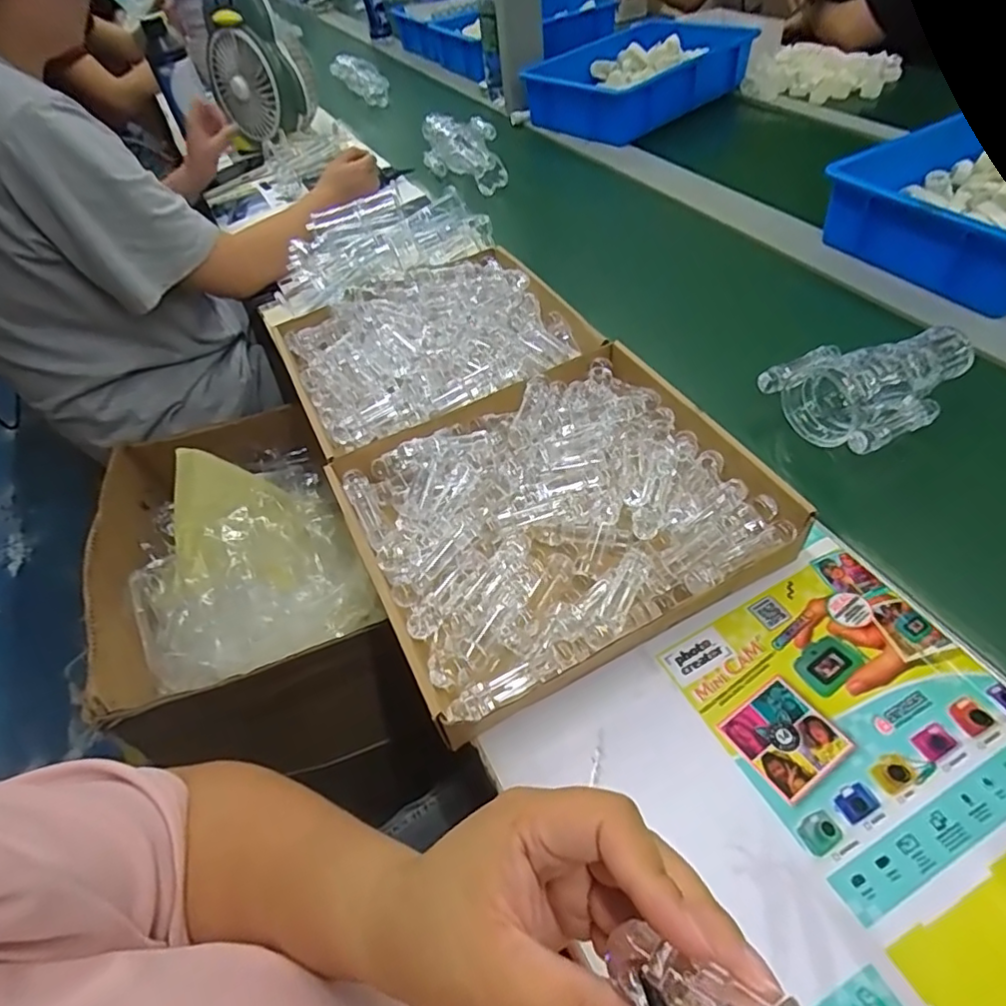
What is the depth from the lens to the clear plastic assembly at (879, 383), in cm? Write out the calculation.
Edges: (759, 391), (975, 353)
Actual span across the view ≈ 20.9 cm
Span in the image = sqrt((975 - 759)^2 + (391 - 353)^2) = 219 px
Focal length ≈ 600 px
Distance = focal length * actual span / span in the image = 600 * 20.9 / 219 = 57.3 cm
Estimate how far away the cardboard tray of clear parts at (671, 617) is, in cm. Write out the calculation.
Edges: (422, 700), (812, 505)
Actual span across the view ≈ 36.7 cm
Span in the image = sqrt((812 - 422)^2 + (700 - 505)^2) = 436 px
Distance = focal length * actual span / span in the image = 600 * 36.7 / 436 = 50.5 cm
